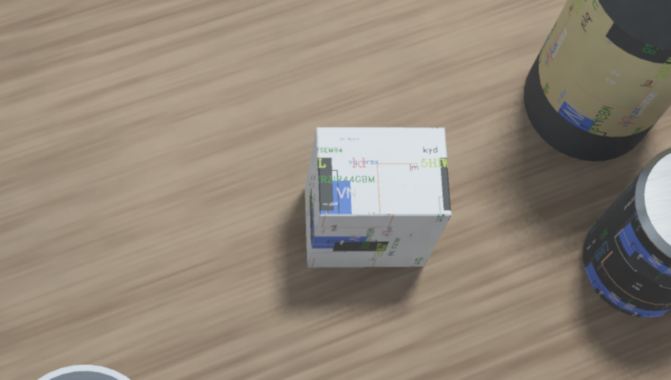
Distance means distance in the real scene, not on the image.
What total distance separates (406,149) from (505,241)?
124 mm

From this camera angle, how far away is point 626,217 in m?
0.674

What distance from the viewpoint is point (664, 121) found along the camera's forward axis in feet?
2.625

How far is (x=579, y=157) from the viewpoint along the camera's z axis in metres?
0.781

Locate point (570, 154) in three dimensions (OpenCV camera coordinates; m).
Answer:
(0.154, -0.023, 0.782)

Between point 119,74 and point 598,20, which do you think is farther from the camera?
point 119,74

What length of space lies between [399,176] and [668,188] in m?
0.149

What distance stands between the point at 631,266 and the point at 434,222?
120 mm

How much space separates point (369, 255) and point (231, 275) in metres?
0.086

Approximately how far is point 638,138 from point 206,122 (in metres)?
0.279

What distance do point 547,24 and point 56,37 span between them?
33.1cm

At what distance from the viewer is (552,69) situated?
2.401ft

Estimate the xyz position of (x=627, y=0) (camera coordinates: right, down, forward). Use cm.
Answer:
(15.3, -9.9, 62.2)

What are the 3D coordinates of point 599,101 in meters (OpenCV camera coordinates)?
(0.157, -0.053, 0.710)

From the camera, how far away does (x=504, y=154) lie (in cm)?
78.0

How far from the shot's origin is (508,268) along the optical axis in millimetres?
752

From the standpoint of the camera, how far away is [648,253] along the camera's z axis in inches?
26.13

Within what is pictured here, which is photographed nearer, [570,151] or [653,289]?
[653,289]

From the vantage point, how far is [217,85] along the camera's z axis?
0.779 m

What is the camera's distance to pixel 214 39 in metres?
0.791
